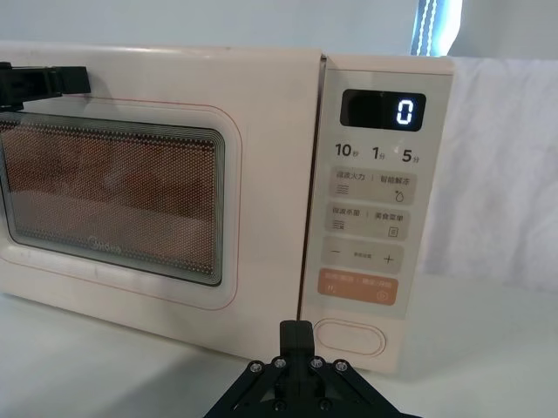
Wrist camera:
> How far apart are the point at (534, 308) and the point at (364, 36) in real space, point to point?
506 mm
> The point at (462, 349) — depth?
336 mm
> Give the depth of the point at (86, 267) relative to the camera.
322 mm
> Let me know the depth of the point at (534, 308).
419 mm
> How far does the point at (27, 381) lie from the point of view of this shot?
264 mm
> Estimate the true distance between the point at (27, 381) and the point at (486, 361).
397 mm
